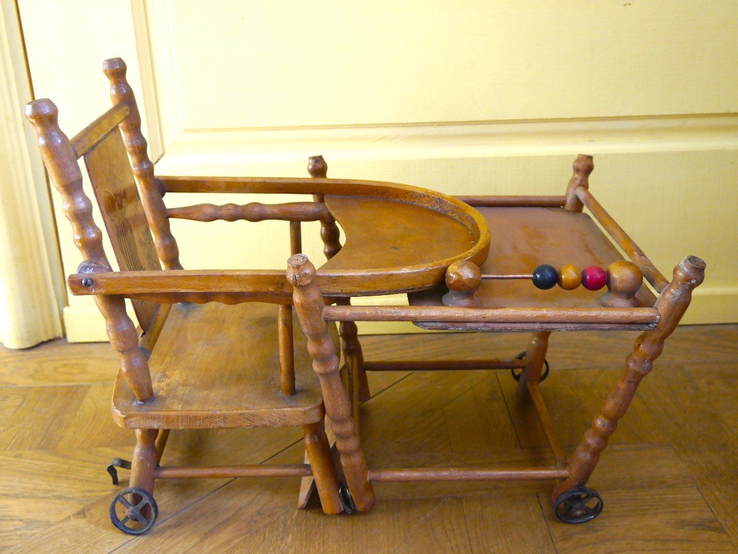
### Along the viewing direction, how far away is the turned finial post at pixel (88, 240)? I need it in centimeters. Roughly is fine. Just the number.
73

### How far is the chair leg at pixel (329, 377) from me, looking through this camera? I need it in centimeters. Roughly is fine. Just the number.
77

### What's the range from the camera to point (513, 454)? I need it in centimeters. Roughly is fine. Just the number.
94

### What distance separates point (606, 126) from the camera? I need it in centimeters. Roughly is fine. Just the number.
105

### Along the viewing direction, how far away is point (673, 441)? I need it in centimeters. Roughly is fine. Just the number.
96

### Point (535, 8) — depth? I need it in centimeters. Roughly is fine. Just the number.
98

